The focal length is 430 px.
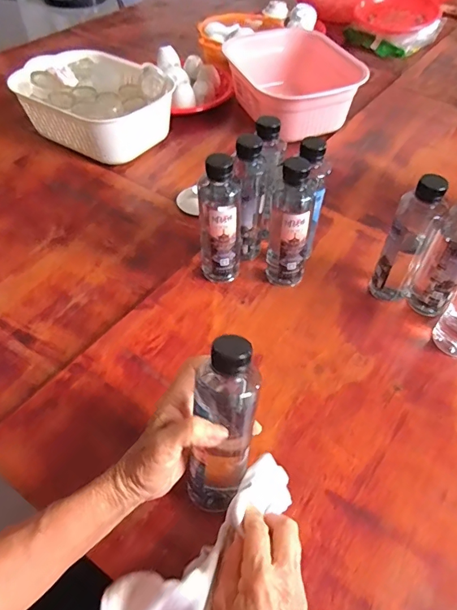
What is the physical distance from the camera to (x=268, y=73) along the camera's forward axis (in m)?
1.00

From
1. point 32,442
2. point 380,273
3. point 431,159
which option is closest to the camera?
point 32,442

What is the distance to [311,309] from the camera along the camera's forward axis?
1.907ft

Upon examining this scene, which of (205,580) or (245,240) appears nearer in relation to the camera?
(205,580)

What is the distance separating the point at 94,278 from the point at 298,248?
11.91 inches

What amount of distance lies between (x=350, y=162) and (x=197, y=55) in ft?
1.73

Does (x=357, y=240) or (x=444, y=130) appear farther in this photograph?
(x=444, y=130)

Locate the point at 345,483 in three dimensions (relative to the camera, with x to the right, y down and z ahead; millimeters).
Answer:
(120, 182, 427)

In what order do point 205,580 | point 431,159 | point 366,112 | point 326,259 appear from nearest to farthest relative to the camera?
1. point 205,580
2. point 326,259
3. point 431,159
4. point 366,112

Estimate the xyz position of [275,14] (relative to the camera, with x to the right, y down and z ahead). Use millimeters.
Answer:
(135, -819, 1253)

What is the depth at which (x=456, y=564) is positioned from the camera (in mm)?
381

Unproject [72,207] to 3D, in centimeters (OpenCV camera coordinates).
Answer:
(-26.4, -16.4, 75.0)

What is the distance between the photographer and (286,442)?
1.511 feet

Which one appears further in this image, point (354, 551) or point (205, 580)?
point (354, 551)

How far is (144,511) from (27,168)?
67.1cm

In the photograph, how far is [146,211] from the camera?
2.431 ft

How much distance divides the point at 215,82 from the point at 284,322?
699mm

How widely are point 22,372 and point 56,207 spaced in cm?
33.2

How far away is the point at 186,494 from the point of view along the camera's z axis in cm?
41.2

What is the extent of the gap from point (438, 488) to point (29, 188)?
0.78 metres

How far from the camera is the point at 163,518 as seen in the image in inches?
15.94

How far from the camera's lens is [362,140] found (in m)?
0.87

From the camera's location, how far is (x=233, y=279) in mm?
616
